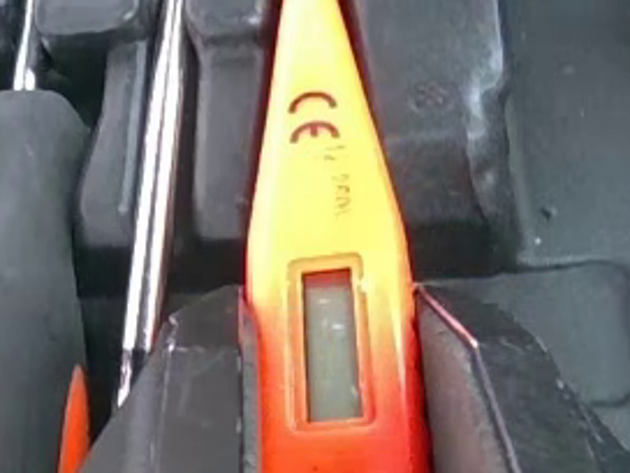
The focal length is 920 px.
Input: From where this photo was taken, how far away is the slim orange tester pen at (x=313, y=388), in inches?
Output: 3.3 in
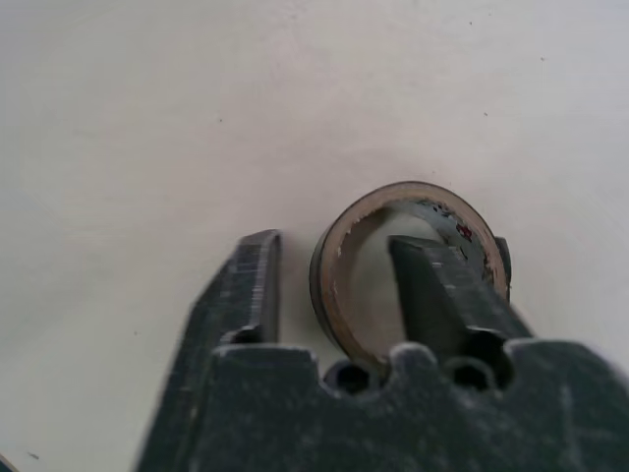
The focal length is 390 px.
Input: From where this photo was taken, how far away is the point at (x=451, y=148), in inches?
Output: 4.6 in
